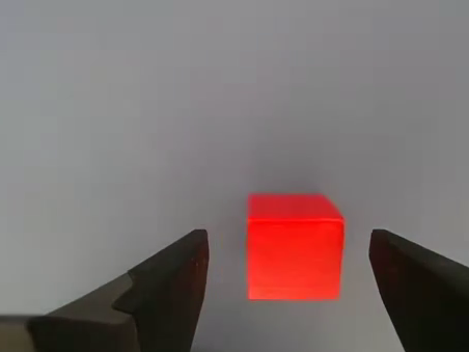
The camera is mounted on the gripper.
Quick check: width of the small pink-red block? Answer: 3.0 cm
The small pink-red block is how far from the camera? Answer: 10.4 cm
